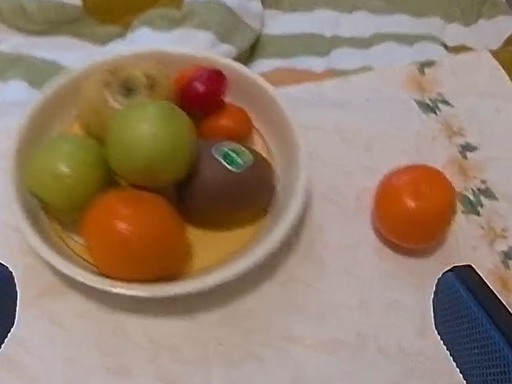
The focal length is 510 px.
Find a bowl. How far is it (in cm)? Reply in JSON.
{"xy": [51, 114], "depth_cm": 35.6}
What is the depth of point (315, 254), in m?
0.320
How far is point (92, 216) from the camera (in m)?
0.274
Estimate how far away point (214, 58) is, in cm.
38.6
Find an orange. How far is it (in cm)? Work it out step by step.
Pixel: (132, 232)
Edges: (80, 234), (186, 234)
Span in pixels = 186 − 80 = 106 px
True span ≈ 6.1 cm
Depth = focal length × true span ÷ span in pixels = 510 × 6.1 ÷ 106 = 29.3 cm
